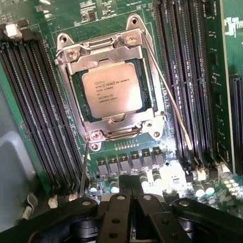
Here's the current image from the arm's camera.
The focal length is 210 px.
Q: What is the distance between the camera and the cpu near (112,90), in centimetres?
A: 17.0 centimetres.
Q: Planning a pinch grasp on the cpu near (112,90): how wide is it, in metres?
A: 0.044 metres.
